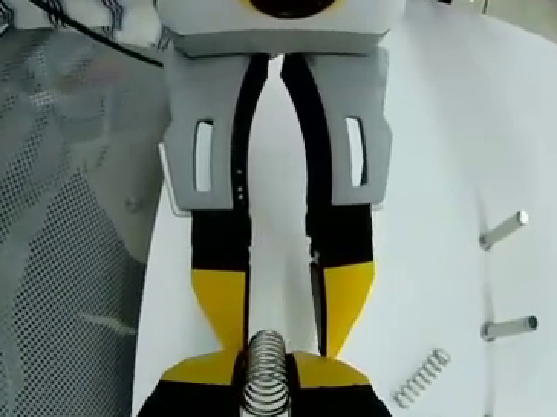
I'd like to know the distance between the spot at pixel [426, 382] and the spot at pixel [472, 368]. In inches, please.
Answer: That's roughly 1.7 in.
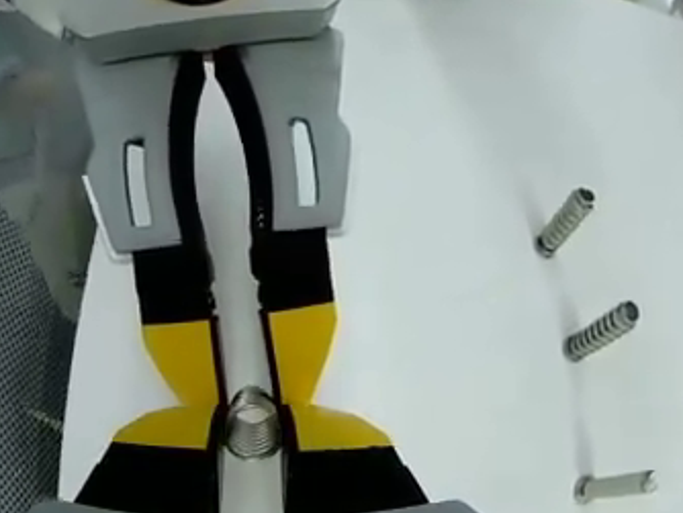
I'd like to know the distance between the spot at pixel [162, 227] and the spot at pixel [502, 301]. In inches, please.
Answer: That's roughly 7.9 in.
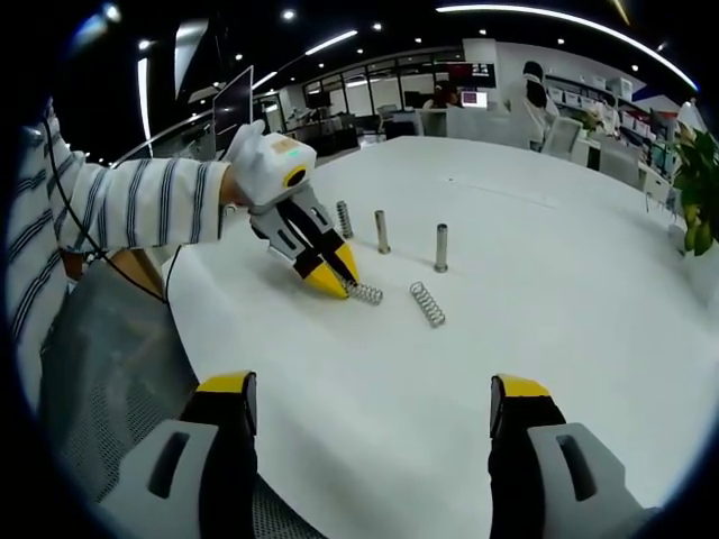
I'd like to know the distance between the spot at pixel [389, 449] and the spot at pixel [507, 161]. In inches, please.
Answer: That's roughly 31.6 in.
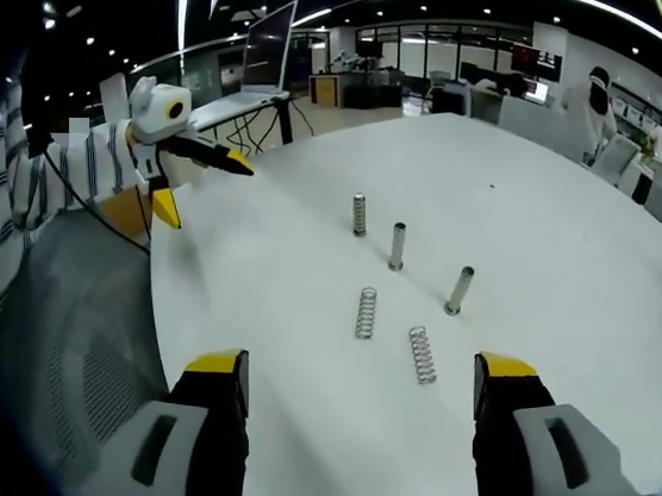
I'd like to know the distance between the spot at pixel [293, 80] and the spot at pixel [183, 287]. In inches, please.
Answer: That's roughly 230.4 in.
